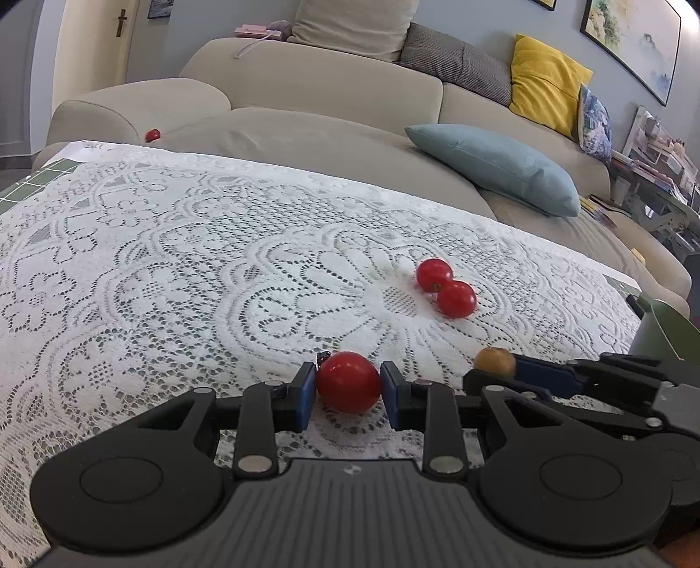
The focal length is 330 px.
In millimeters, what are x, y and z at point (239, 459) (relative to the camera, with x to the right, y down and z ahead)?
(-24, 37, 61)

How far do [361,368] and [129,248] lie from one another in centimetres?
21.0

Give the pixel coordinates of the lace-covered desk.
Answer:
[175,280]

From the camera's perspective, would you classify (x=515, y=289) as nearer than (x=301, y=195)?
Yes

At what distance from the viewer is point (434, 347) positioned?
0.713 ft

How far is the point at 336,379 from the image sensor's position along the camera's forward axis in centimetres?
14.0

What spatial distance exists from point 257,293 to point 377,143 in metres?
0.59

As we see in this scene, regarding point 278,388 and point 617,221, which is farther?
point 617,221

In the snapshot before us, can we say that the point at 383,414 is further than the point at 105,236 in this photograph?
No

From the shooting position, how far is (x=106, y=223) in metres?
0.24

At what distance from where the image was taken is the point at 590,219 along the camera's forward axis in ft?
2.68

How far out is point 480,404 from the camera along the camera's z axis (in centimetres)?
9.2

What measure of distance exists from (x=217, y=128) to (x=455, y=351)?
2.040ft

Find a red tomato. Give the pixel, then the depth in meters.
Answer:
(348, 382), 0.139 meters

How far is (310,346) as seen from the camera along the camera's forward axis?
0.633 feet

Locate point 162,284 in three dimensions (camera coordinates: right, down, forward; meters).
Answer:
(-0.131, -0.005, 0.199)

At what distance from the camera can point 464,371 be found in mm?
207

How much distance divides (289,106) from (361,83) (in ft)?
0.88

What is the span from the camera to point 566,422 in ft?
0.22
